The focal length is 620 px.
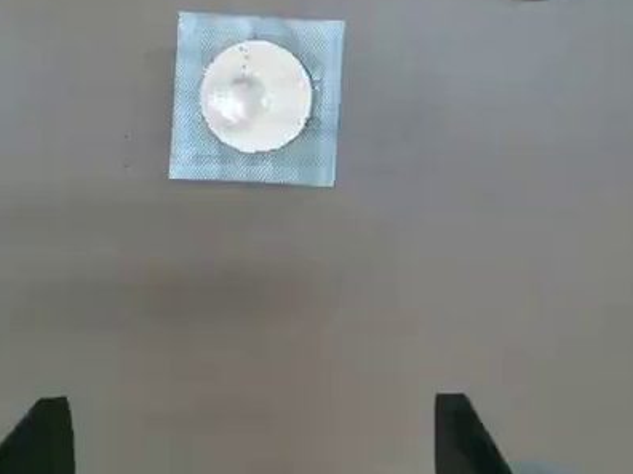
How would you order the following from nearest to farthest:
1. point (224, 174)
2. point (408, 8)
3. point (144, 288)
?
point (224, 174), point (408, 8), point (144, 288)

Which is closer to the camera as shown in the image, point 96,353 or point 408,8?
point 408,8

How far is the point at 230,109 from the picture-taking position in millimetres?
453

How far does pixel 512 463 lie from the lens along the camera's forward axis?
65.1 centimetres

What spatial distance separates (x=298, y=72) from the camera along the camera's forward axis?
453 mm

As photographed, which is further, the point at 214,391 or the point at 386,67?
the point at 214,391

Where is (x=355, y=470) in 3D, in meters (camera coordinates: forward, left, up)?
(0.654, -0.039, -0.237)

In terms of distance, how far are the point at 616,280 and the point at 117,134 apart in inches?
19.83

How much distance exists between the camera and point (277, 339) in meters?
0.628

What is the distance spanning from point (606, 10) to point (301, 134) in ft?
1.067

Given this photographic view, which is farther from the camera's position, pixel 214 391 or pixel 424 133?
pixel 214 391

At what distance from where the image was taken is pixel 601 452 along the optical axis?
2.124ft

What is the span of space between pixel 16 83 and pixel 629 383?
26.36 inches

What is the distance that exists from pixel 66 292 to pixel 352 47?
37.4cm

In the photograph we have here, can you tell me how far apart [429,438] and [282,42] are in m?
0.422

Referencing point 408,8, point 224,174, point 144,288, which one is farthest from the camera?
point 144,288

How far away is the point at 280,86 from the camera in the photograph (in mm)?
453

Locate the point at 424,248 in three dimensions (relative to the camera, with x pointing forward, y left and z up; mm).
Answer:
(609, -104, -10)

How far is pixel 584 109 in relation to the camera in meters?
0.581

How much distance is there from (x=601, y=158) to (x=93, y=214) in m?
0.494

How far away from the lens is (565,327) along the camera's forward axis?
623 millimetres

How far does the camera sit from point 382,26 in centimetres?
56.7

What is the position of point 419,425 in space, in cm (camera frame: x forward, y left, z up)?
(64.4, -10.3, -18.8)
